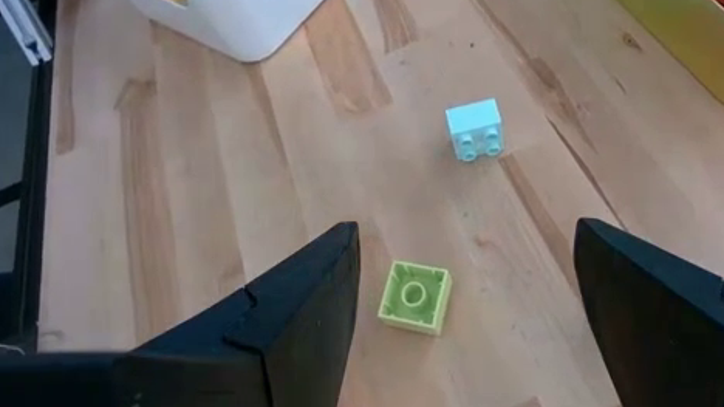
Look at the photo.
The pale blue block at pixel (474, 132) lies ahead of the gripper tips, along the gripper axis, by twenty centimetres.
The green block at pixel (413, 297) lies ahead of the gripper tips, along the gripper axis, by fourteen centimetres.
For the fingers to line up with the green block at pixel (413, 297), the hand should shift two centimetres to the left.
